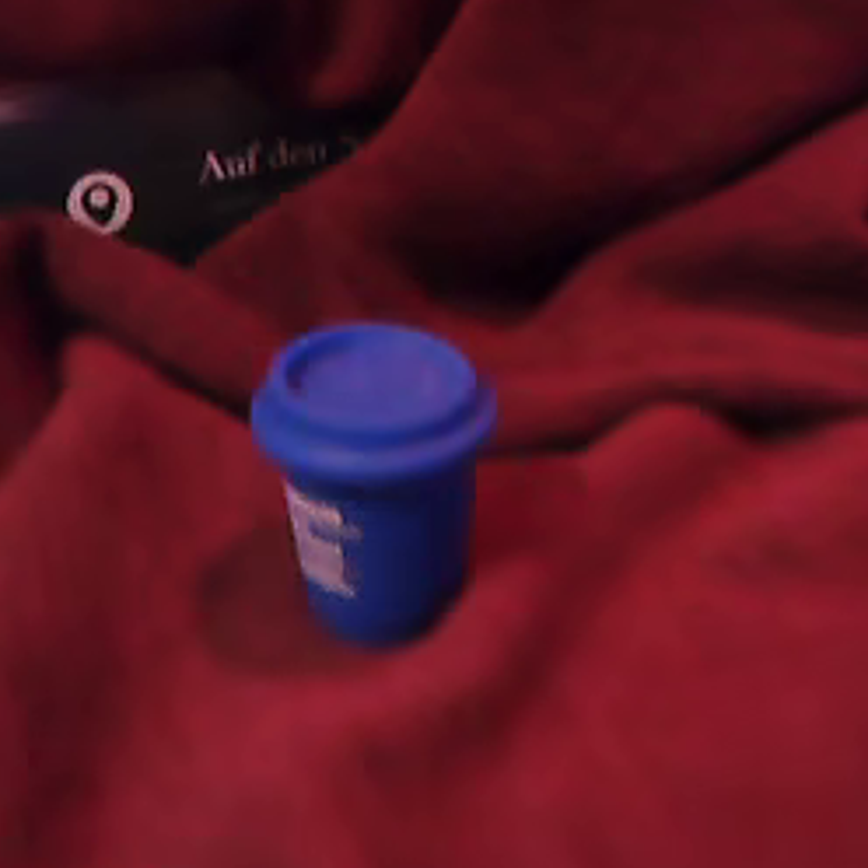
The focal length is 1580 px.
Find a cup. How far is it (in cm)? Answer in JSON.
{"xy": [372, 418], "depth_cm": 22.5}
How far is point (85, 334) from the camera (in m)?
0.287
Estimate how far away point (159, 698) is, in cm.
23.2
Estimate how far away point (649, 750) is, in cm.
22.3
